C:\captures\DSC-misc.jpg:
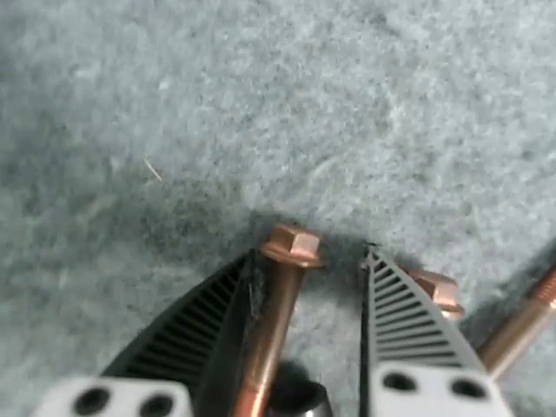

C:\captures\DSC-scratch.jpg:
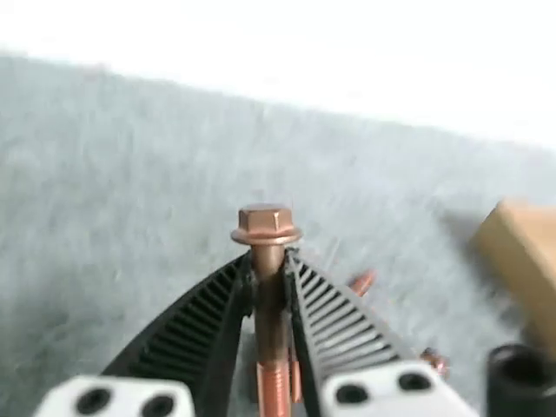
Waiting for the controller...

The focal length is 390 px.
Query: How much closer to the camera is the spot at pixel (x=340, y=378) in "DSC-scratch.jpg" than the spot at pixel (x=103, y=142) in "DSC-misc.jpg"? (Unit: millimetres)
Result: 38
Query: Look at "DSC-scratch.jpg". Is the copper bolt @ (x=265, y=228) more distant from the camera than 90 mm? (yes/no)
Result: yes
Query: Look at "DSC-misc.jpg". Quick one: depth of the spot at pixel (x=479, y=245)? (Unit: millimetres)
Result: 114
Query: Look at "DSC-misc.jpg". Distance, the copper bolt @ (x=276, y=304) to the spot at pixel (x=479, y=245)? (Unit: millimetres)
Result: 61
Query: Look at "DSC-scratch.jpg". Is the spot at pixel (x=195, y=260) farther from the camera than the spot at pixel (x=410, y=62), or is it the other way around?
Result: spot at pixel (x=410, y=62)
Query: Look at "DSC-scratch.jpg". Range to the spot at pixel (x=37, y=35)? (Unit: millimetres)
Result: 364
